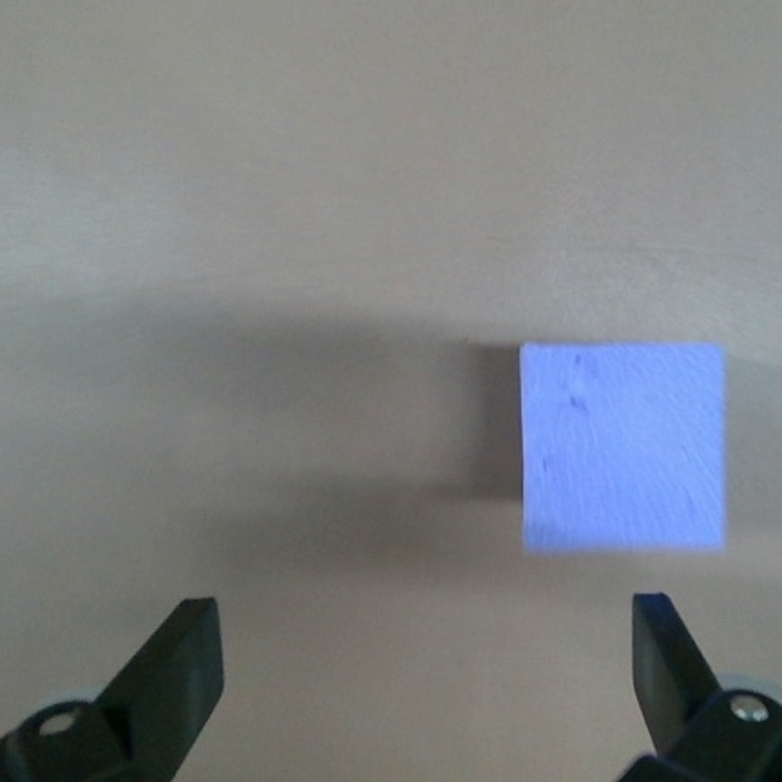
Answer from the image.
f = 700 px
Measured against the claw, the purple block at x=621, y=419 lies right.
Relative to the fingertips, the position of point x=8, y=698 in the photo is lower.
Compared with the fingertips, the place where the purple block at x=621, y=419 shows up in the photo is higher.
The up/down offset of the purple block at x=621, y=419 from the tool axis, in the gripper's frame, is 3.5 centimeters up.
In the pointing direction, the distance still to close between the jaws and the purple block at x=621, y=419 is 4.3 centimeters.
